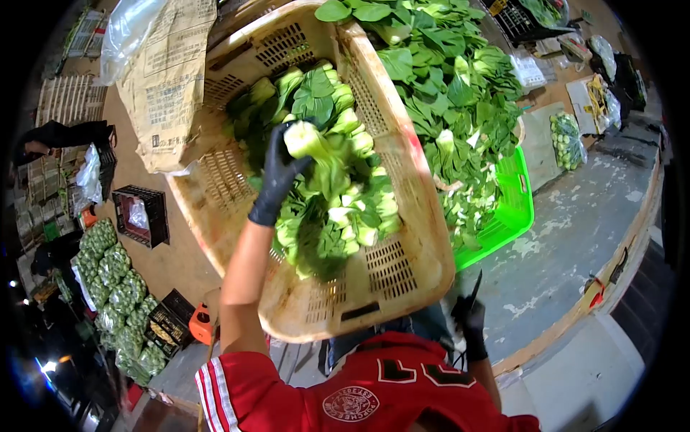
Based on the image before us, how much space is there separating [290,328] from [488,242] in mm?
1027

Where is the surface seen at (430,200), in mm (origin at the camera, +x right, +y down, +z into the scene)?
(153, -26, 365)

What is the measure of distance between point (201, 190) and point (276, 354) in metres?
1.14

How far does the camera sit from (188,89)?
264mm

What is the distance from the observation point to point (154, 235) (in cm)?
123.3

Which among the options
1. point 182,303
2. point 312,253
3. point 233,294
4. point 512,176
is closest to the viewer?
point 233,294

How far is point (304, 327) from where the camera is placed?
524 mm

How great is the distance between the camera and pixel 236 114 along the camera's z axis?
538 millimetres

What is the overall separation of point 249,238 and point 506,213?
1301mm

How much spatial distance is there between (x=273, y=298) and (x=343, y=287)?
0.669 feet

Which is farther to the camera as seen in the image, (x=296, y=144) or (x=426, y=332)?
(x=426, y=332)

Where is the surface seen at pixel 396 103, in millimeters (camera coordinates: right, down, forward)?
(86, -179, 313)

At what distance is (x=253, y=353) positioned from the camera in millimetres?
218

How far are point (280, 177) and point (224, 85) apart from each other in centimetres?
36.0

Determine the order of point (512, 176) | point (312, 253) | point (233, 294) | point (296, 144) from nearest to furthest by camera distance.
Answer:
point (296, 144)
point (233, 294)
point (312, 253)
point (512, 176)

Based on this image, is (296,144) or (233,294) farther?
(233,294)

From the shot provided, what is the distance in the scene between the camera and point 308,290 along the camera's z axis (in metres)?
0.66

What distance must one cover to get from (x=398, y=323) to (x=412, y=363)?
0.658ft

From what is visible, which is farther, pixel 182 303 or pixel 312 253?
pixel 182 303

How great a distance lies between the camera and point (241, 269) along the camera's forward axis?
12.88 inches

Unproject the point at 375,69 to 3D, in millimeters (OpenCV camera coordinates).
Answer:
(54, -237, 297)

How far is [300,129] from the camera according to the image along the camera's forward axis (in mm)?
278

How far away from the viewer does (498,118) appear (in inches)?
22.79
